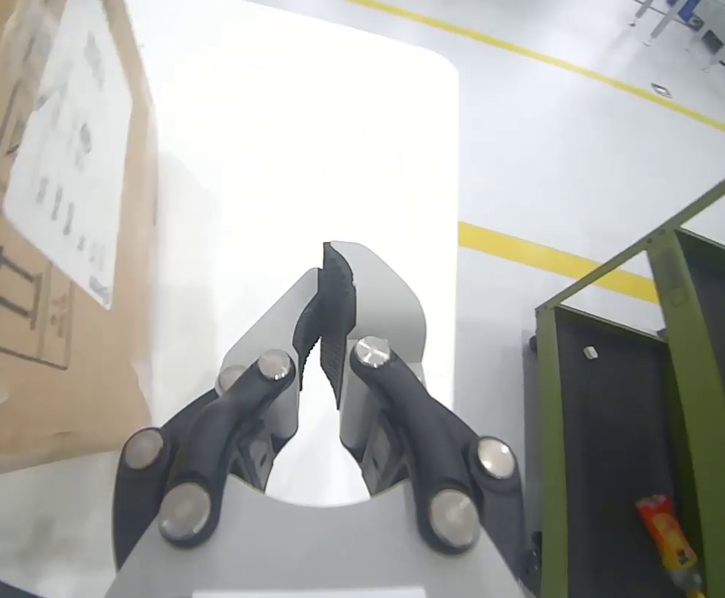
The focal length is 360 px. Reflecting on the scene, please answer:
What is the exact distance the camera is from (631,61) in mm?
2250

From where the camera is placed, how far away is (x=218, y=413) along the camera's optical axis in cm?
7.2

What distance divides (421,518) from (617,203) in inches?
71.19

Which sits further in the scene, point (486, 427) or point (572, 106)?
point (572, 106)

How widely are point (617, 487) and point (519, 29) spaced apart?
2.440 metres

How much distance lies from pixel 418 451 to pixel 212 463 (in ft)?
0.128

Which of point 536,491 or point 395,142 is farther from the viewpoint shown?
point 536,491

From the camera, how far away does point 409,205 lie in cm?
32.3

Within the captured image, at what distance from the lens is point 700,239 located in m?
0.662

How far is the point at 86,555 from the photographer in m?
0.165

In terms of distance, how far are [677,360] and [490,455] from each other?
690mm

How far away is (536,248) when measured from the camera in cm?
126.3

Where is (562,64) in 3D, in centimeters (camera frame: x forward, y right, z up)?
(198.6, 113.4, 132.8)

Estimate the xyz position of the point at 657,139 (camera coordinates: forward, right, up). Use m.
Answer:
(1.836, 1.512, 0.814)

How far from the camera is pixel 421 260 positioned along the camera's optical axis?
298mm

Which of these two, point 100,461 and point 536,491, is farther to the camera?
point 536,491

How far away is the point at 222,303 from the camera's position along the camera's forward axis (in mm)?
241

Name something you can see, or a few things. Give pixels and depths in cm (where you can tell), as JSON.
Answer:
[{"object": "green cart", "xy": [695, 411], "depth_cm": 53.6}, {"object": "white label", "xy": [71, 137]}, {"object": "orange-red packet", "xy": [671, 544], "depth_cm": 73.8}]
